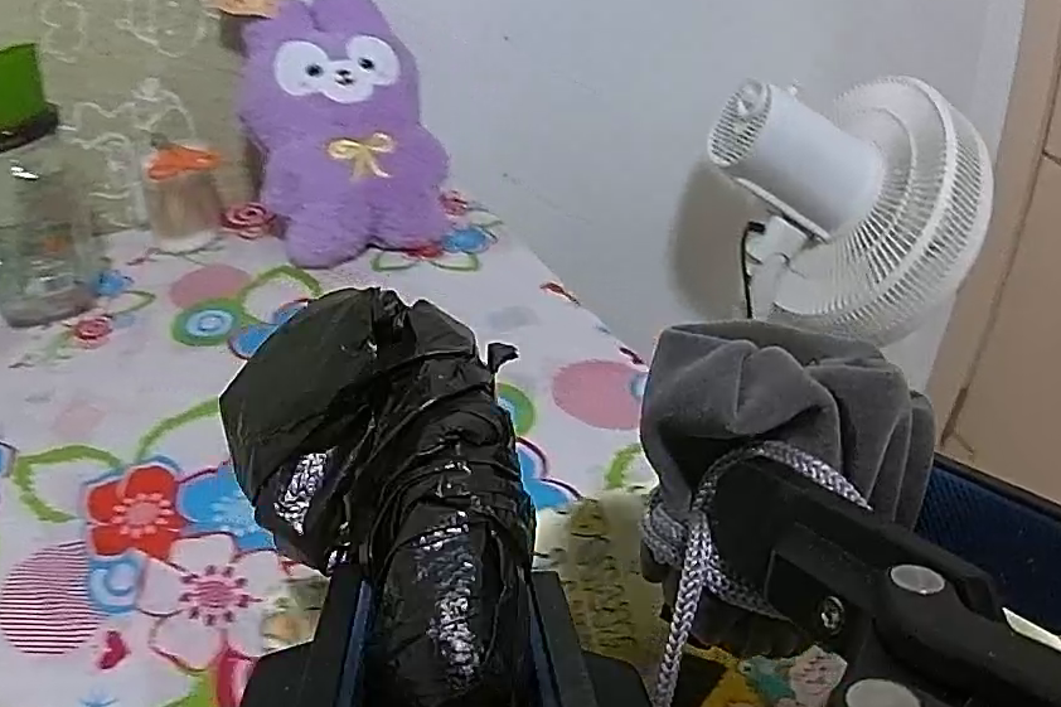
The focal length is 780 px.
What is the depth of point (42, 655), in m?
0.278
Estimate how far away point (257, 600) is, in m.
0.306
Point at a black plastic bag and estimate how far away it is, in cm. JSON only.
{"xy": [369, 437], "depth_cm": 11.1}
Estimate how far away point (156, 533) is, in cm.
33.6
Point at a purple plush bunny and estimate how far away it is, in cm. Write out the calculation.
Pixel: (355, 169)
Edge pixels: (262, 146), (418, 106)
Apparent span = sqrt((418 - 262)^2 + (146 - 106)^2) = 161 px
Real span: about 11.7 cm
Distance from the camera = focal length * real span / apparent span = 780 * 11.7 / 161 = 56.7 cm
